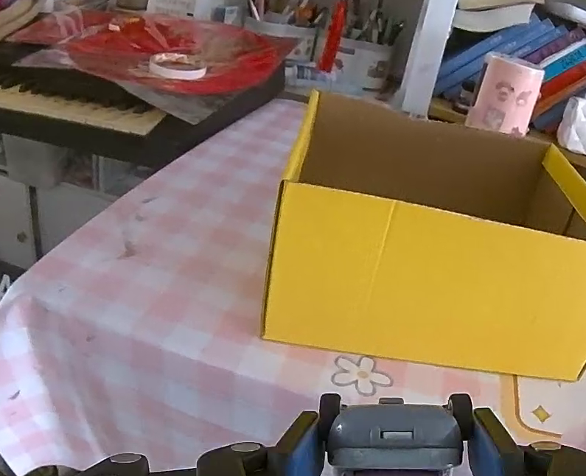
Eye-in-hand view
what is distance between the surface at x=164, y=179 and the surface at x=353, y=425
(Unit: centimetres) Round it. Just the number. 47
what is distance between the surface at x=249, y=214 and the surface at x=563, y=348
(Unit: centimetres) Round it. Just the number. 30
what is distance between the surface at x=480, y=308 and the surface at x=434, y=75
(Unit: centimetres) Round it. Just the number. 55
